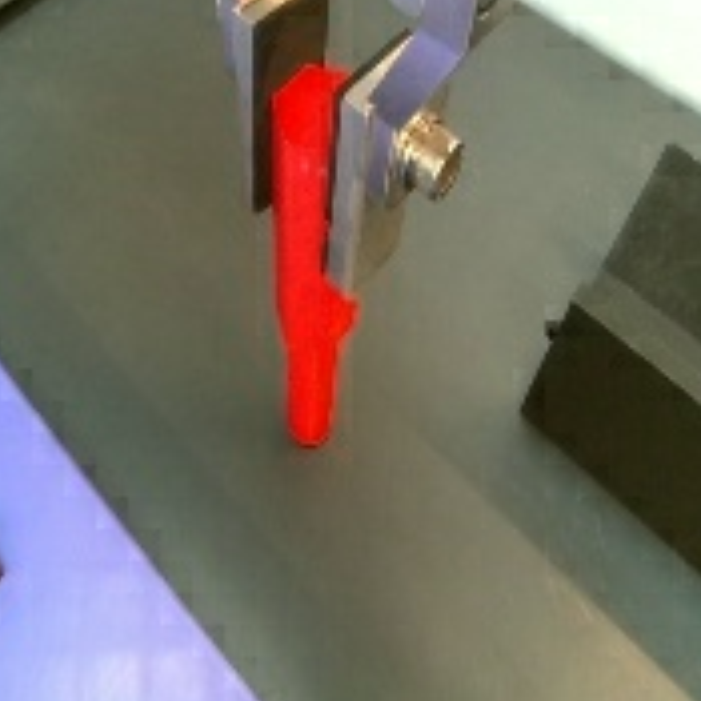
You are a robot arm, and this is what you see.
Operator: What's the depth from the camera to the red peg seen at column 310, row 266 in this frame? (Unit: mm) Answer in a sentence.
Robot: It's about 158 millimetres away.
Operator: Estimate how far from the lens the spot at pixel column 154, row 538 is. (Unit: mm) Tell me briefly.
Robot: 190 millimetres from the camera.
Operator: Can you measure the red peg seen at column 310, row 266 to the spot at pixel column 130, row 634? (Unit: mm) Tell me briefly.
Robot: approx 77 millimetres
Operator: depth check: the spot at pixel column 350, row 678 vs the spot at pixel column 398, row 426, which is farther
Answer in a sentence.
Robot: That would be the spot at pixel column 398, row 426.
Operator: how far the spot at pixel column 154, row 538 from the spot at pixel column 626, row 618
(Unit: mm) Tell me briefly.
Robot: About 144 millimetres.
